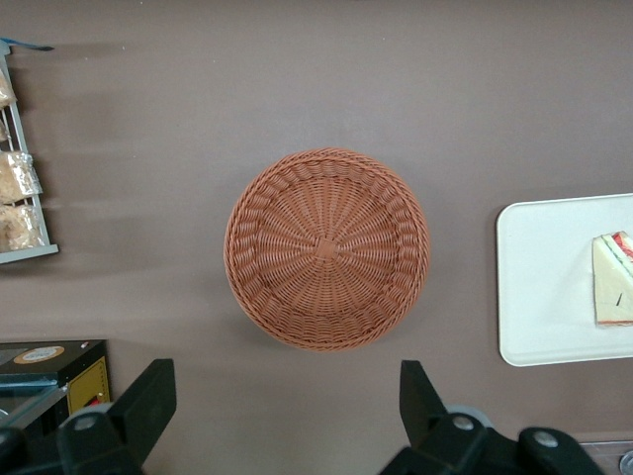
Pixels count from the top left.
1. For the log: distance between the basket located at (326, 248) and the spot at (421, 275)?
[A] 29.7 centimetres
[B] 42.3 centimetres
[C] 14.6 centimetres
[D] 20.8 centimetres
C
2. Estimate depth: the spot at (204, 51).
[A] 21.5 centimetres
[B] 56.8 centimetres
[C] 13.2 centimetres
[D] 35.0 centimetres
B
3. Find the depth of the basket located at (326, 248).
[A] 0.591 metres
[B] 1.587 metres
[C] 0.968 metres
A
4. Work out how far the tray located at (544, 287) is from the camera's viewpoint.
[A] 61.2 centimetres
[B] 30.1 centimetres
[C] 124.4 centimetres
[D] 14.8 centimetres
A
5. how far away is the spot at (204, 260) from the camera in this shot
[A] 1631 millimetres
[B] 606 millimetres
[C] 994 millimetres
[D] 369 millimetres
B
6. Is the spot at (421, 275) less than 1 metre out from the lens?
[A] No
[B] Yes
B
